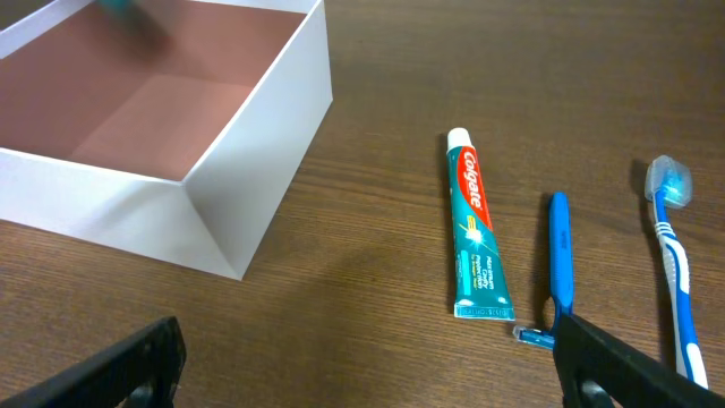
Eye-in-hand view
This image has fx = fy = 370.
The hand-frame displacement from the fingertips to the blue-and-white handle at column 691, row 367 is 16.7 centimetres to the right, 8.1 centimetres down and 6.2 centimetres forward.
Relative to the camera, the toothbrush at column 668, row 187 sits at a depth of 25.1 centimetres.
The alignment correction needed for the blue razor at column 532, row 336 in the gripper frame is 9.3 centimetres to the right and 7.5 centimetres down.
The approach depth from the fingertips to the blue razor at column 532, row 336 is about 7.8 centimetres.
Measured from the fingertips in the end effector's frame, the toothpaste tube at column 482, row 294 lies 7.0 centimetres to the right, 6.4 centimetres down and 9.8 centimetres forward.
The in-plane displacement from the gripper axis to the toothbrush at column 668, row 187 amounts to 21.3 centimetres to the right and 2.4 centimetres down.
